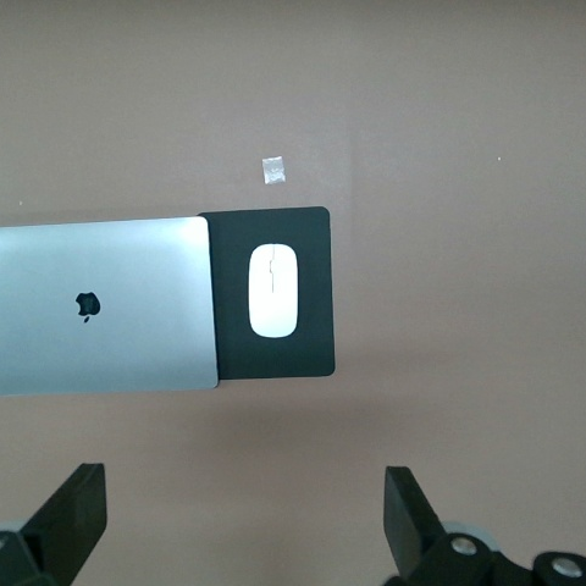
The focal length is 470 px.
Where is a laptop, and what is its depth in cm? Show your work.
Position in the image: (99, 305)
Edge pixels: (86, 224), (95, 392)
Apparent size = √((95 - 86)² + (392 - 224)²) = 168 px
Physical size ≈ 20.7 cm
Distance from the camera = focal length × physical size / apparent size = 470 × 20.7 / 168 = 57.9 cm
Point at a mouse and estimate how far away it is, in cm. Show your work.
Position in the image: (274, 287)
Edge pixels: (272, 243), (272, 337)
Apparent size = 337 - 243 = 94 px
Physical size ≈ 11.4 cm
Distance from the camera = focal length × physical size / apparent size = 470 × 11.4 / 94 = 57.0 cm
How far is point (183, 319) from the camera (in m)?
0.573
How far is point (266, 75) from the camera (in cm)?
55.0
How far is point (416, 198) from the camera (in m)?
0.559
